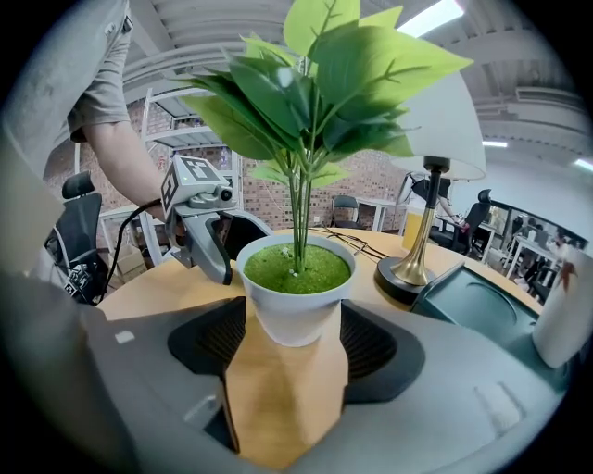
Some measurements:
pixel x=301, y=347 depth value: 13 cm
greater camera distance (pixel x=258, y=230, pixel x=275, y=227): Pixel x=275, y=227
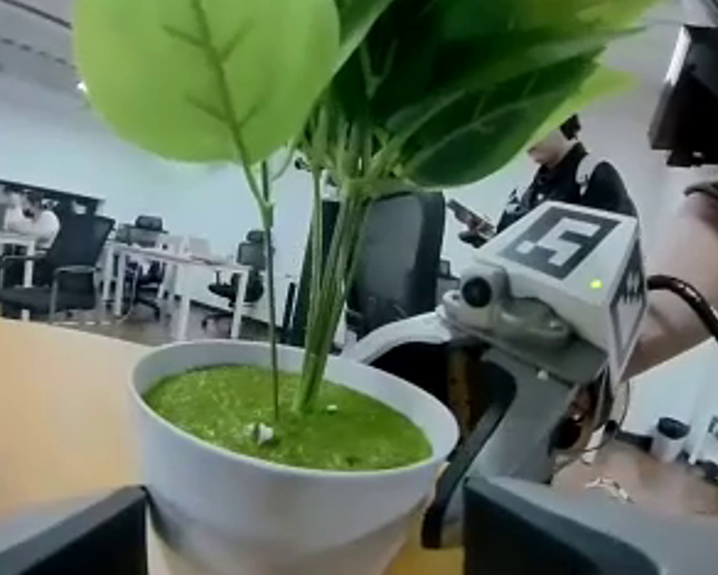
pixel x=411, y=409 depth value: 15 cm
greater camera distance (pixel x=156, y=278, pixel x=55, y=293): Pixel x=156, y=278
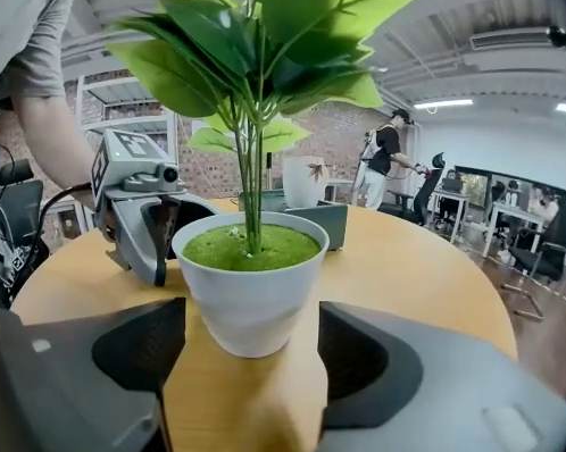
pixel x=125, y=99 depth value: 124 cm
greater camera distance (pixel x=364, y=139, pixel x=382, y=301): Pixel x=364, y=139
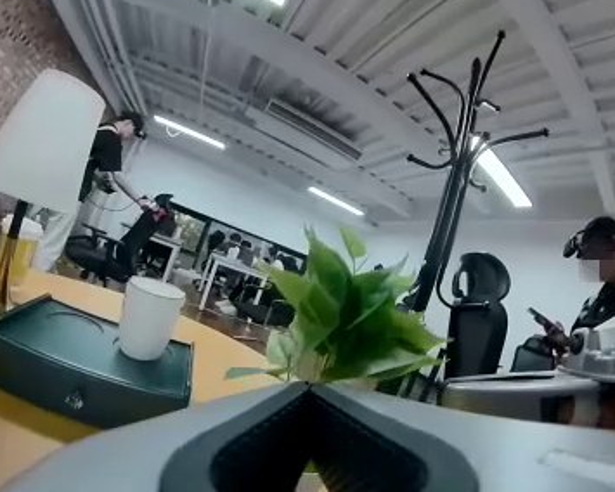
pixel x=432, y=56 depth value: 180 cm
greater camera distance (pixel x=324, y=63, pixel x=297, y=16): Pixel x=324, y=63
